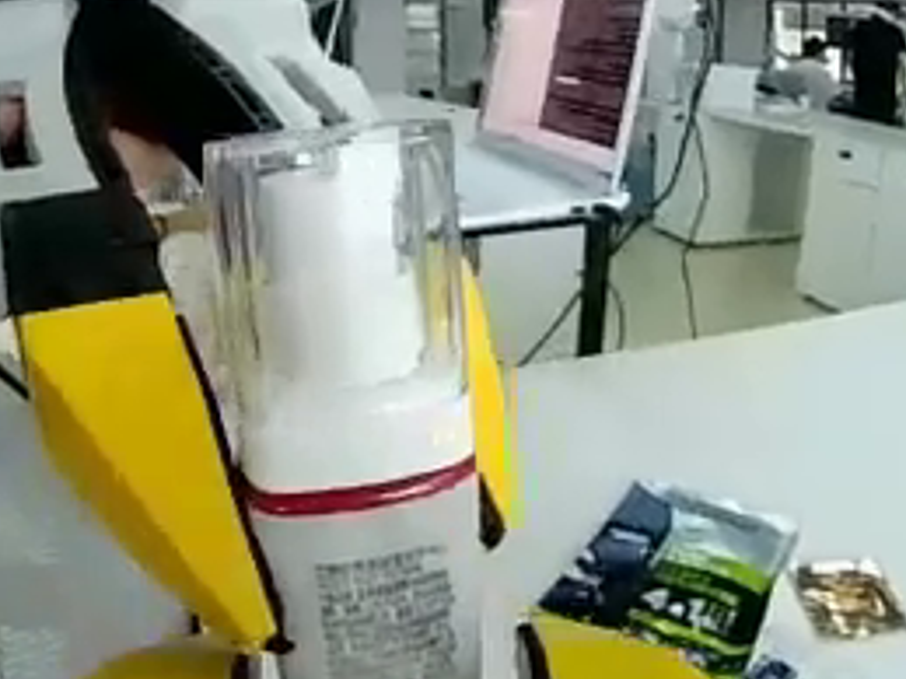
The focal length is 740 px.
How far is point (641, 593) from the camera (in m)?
0.366
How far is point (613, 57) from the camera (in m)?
0.691
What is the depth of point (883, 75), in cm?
354.9
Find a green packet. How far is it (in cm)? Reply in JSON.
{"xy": [683, 565], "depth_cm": 38.2}
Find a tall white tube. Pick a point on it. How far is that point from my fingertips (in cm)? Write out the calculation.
Where the fingertips would meet: at (450, 610), depth ~ 12.8 cm
Tall white tube: at (334, 218), depth ~ 7.8 cm
Forward = object depth - fingertip depth = 7.8 - 12.8 = -5.0 cm
Right of the fingertips ~ -1.7 cm
Down from the fingertips ~ -6.5 cm
Straight-line distance = sqrt(forward**2 + right**2 + down**2) = sqrt((-5.0)**2 + (-1.7)**2 + (-6.5)**2) = 8.4 cm
